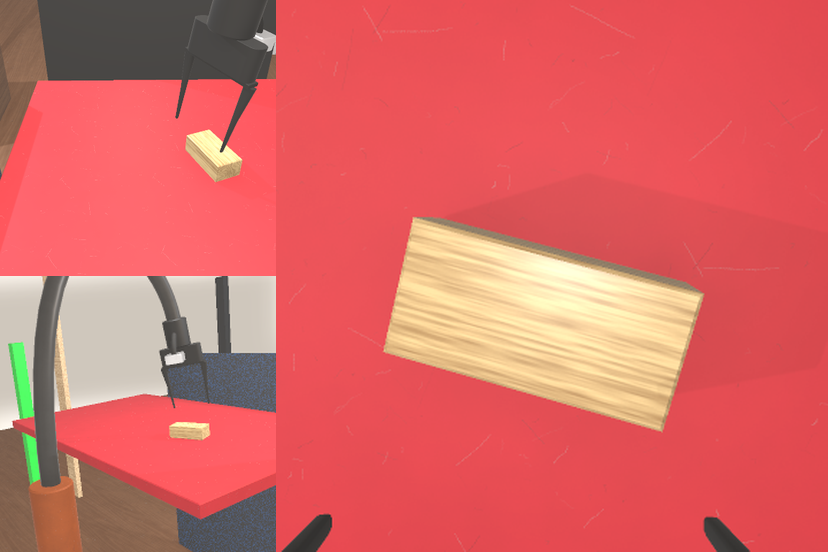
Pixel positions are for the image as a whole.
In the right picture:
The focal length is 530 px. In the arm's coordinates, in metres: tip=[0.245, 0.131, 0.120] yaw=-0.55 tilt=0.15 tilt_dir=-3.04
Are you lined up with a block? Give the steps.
Block: at (542, 321)
Spot straight below the gripper: (542, 414)
Gap right in the picture ≈ 0.001 m
Gap up in the picture ≈ 0.045 m
Picture right, in the arm's axes = (cos(yaw), sin(yaw)) = (cos(-0.55), sin(-0.55)) = (0.853, -0.523)
Picture up, in the arm's axes = (-sin(yaw), cos(yaw)) = (0.523, 0.853)
Move = gap right * picture right + gap up * picture up = 0.001 * (0.853, -0.523) + 0.045 * (0.523, 0.853) = (0.024, 0.038) m
New position = tip + move = (0.245, 0.131) + (0.024, 0.038) = (0.269, 0.169) m
Distance to move = sqrt(0.024^2 + 0.038^2) = 0.045 m
Lined up (within 0.02 m)? 0.045 >= 0.02, so no
